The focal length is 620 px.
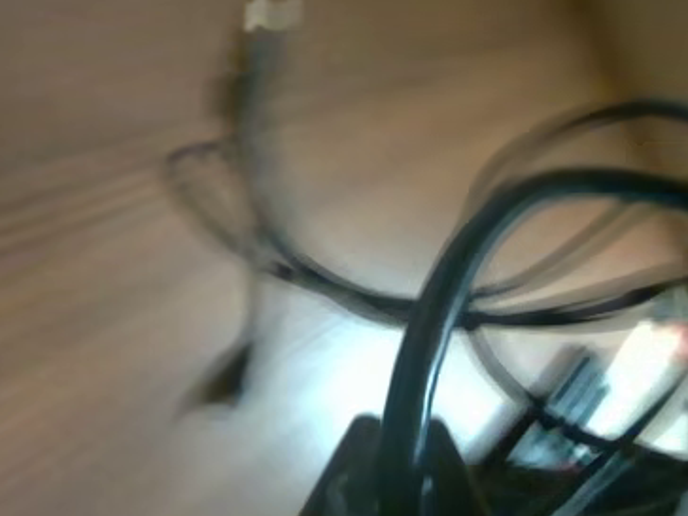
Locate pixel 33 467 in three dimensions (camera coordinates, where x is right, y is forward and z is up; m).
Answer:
(-0.157, 0.333, -0.106)

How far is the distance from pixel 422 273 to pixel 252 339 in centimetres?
15.7

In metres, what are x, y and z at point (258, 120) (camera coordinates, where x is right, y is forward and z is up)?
(-0.058, 0.429, 0.096)

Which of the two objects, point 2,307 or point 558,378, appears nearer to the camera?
point 2,307

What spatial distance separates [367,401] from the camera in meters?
0.452

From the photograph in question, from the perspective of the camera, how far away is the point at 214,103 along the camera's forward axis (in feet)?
1.352

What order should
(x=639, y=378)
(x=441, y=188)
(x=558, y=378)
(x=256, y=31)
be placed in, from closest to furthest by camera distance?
(x=256, y=31), (x=441, y=188), (x=558, y=378), (x=639, y=378)

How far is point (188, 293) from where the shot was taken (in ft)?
1.271

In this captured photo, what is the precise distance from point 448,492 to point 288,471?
1.192ft

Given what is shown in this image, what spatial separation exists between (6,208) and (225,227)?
0.121 metres

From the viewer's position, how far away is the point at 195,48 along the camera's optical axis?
1.346 ft

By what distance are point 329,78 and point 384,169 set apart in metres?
0.082

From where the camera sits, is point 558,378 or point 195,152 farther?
point 558,378

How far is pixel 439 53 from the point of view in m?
0.541

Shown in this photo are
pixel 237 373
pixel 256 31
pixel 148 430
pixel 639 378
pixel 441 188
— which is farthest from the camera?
pixel 639 378

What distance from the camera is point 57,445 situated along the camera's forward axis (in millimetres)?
340

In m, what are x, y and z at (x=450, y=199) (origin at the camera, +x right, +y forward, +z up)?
(0.093, 0.525, 0.051)

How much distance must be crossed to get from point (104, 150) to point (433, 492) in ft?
1.140

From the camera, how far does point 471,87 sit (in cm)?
56.0

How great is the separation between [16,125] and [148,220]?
0.276 feet

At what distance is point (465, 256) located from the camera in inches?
3.79

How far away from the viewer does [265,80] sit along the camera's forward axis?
0.437 metres

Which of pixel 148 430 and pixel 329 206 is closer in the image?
pixel 148 430
